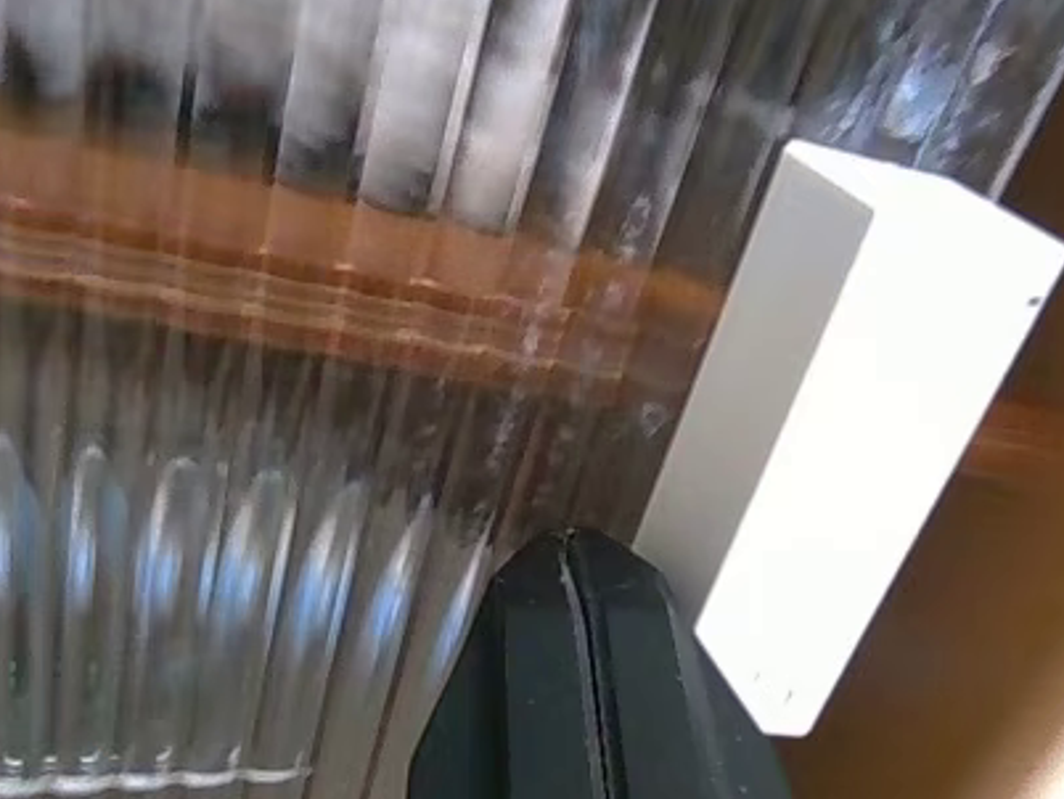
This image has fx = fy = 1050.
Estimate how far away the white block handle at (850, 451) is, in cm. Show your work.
Real size ~ 2.3 cm
Endpoints: (699, 371), (937, 498)
Size in the image = sqrt((937 - 699)**2 + (498 - 371)**2) = 270 px
Distance = focal length * real size / size in the image = 1050 * 2.3 / 270 = 8.9 cm
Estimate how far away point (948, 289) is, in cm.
7.9
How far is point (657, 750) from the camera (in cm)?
6.9
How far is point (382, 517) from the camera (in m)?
0.112
